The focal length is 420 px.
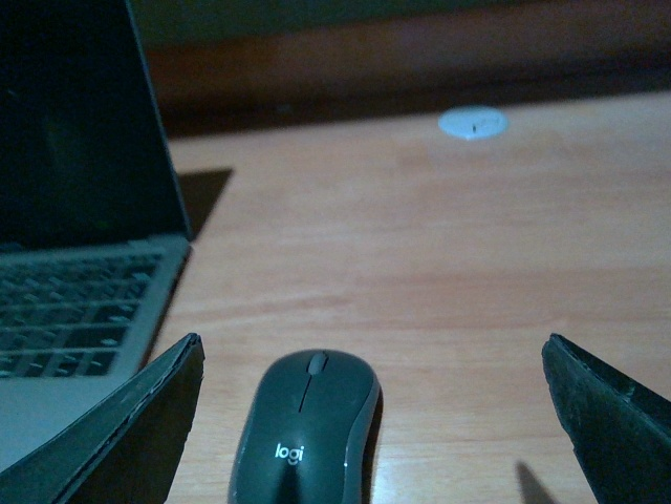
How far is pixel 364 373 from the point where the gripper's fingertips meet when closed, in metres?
0.100

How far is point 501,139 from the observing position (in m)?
0.399

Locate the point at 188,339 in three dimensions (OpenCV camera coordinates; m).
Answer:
(-0.034, 0.019, 0.095)

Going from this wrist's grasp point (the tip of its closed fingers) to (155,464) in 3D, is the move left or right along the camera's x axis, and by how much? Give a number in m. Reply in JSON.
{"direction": "left", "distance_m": 0.042}

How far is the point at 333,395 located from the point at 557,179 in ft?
0.914

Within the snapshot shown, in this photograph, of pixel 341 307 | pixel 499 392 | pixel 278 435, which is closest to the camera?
pixel 278 435

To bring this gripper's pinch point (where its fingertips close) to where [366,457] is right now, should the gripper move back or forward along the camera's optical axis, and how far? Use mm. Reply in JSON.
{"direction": "forward", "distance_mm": 96}

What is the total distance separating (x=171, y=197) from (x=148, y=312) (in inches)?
3.50

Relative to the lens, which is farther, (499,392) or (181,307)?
(181,307)

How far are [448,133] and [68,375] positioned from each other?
372mm

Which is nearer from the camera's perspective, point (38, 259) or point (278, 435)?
point (278, 435)

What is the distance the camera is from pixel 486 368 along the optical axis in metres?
0.224

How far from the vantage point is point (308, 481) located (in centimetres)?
15.5

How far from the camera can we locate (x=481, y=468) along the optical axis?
0.613 ft

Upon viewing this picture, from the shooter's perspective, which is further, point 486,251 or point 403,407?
point 486,251

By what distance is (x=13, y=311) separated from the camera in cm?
27.5

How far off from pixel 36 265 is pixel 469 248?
0.321 metres

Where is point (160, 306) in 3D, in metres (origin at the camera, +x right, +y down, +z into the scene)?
(-0.112, 0.031, 0.267)

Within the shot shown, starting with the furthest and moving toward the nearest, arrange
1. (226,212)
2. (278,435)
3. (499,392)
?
(226,212), (499,392), (278,435)

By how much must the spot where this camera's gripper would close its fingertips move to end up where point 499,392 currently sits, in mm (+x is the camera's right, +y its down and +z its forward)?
(76, 47, 113)

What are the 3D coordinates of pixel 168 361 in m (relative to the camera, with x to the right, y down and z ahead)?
(-0.035, 0.022, 0.086)

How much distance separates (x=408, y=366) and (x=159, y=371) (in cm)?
17.0

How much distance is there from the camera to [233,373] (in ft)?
0.784

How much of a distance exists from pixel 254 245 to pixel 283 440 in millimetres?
180

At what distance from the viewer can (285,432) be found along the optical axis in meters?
0.168

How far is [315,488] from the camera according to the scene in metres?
0.154

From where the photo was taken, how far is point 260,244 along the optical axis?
0.321 meters
